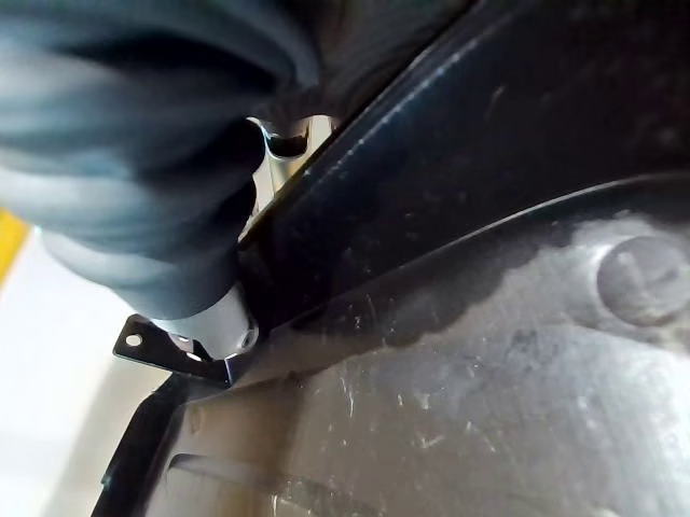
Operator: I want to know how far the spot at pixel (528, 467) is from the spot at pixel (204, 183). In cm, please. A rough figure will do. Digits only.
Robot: 8
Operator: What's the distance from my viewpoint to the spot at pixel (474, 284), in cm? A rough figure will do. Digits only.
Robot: 9
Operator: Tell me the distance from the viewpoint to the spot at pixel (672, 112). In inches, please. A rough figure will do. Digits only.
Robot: 3
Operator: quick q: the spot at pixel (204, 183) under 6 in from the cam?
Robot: yes
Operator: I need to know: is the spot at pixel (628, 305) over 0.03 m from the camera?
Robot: yes
